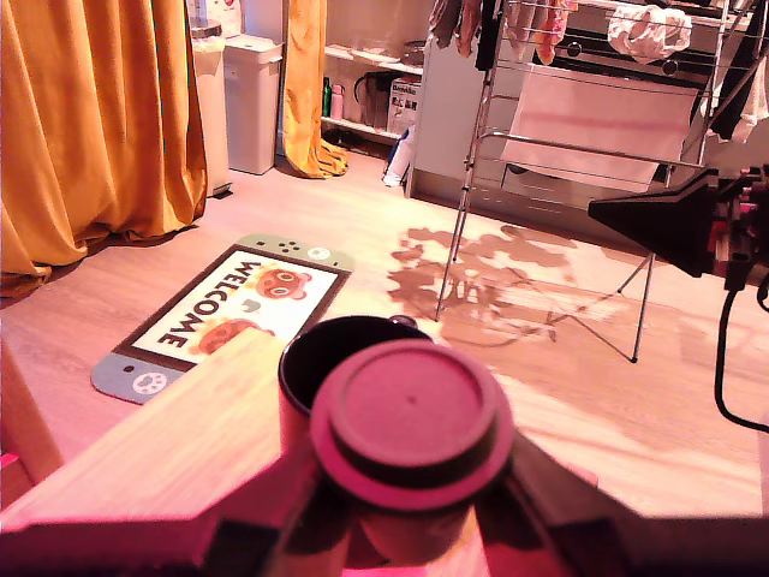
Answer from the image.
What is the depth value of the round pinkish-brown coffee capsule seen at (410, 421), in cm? Roughly 8.7cm.
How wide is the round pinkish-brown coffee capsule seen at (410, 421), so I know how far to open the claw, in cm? Roughly 3.4cm.
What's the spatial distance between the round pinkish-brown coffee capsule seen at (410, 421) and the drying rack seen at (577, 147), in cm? Roughly 162.7cm.
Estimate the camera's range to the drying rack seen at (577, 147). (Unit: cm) Roughly 155.9cm.
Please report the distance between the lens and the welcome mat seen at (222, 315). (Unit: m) Roughly 1.634m.
